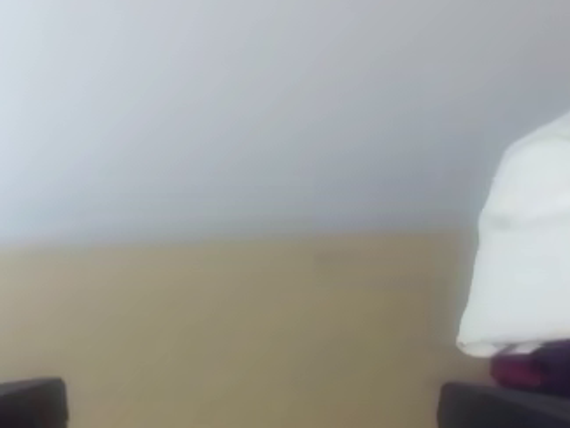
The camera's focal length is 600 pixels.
1. If you measured straight from the surface at (523, 44) to the surface at (493, 0) with a ruler, what would you get? (in centimeters) Roughly is fine. Return JSON.
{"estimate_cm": 6}
2. If you measured straight from the surface at (206, 386) to the surface at (300, 248) with a ruler, what would you get? (in centimeters) Roughly is fine. Return JSON.
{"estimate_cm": 20}
3. If you measured straight from the surface at (297, 323) to the surface at (523, 160) with a ruler, what would you get? (in centimeters) Roughly is fine. Return JSON.
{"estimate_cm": 21}
4. Tell me how far into the scene the surface at (523, 44) sits, measured from the camera. (in centimeters) Roughly is fine. Return JSON.
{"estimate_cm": 59}
5. Is the surface at (493, 0) more remote from the camera than the surface at (523, 160)? Return JSON.
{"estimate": true}
